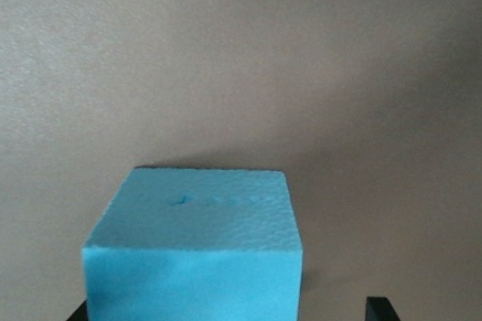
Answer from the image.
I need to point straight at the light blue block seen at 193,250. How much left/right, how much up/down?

0.3 inches left and 1.7 inches up

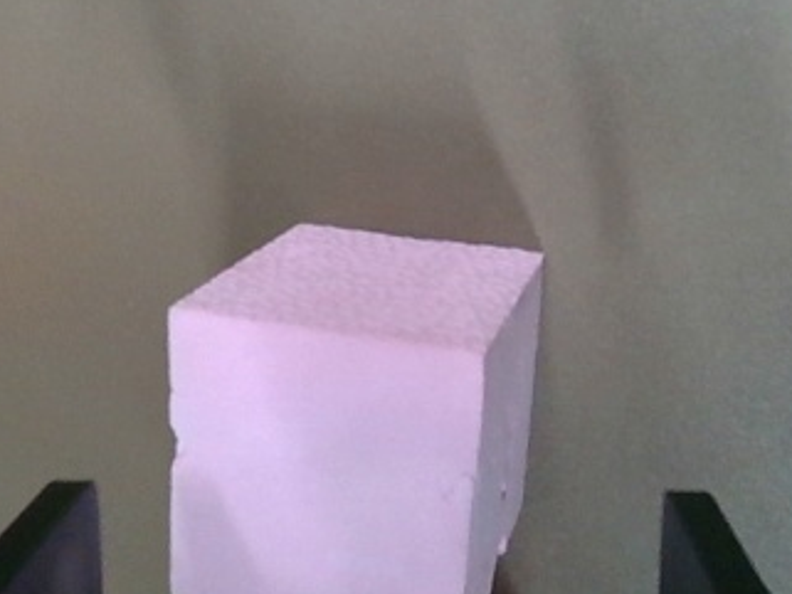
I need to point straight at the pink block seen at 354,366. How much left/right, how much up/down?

0.2 inches left and 1.2 inches up

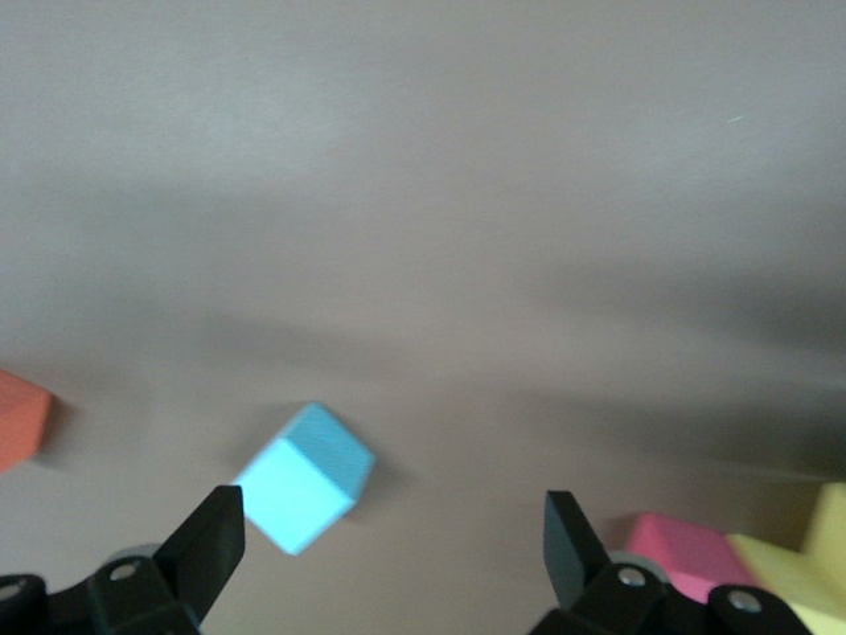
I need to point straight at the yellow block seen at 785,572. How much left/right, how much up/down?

9.4 inches right and 4.3 inches down

